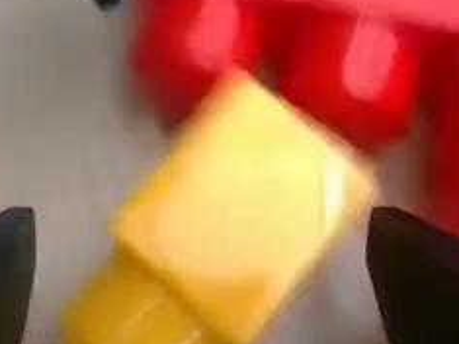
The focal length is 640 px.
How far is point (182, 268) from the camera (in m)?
0.103
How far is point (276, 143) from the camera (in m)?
0.109
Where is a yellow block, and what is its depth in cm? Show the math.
Pixel: (227, 227)
Opposite edges: (132, 199), (277, 311)
Span in the image = √((277 - 132)² + (311 - 199)²) = 183 px
Real span ≈ 3.0 cm
Depth = focal length · real span / span in the image = 640 · 3.0 / 183 = 10.5 cm
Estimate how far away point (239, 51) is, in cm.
12.1
